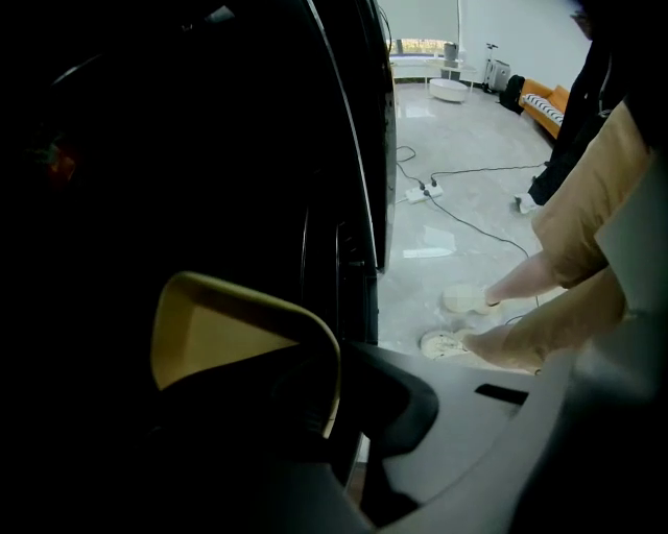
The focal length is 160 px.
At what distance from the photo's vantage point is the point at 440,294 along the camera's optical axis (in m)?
0.830

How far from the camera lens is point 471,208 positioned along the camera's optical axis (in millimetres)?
895

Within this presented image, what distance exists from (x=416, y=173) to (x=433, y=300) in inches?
39.82

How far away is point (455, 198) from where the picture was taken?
953 millimetres

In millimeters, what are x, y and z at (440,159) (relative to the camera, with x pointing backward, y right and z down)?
(-1071, 931, -924)

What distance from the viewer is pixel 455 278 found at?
82.5 centimetres

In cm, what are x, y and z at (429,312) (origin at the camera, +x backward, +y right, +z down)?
(-82.5, 55.9, 28.5)

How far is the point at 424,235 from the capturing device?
3.171 ft

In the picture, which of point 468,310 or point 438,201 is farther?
point 438,201

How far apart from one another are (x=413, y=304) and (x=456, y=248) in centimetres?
46.4

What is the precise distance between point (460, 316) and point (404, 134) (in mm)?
1758

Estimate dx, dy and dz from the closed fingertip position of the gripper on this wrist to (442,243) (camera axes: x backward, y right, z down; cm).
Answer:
(-80.2, 69.5, -18.9)

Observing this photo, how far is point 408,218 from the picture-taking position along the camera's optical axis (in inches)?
40.79

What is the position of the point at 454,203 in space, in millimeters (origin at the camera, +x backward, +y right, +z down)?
(-947, 876, -442)

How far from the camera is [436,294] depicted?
33.02 inches

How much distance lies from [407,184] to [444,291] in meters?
0.859

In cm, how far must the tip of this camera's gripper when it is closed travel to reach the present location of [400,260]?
96.0

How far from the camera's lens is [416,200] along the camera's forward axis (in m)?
1.051

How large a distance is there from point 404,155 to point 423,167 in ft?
0.721

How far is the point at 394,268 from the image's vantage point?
0.969m

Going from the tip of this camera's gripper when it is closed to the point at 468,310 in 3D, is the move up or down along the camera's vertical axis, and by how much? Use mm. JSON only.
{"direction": "down", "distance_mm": 220}

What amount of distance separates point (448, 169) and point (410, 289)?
1.069m
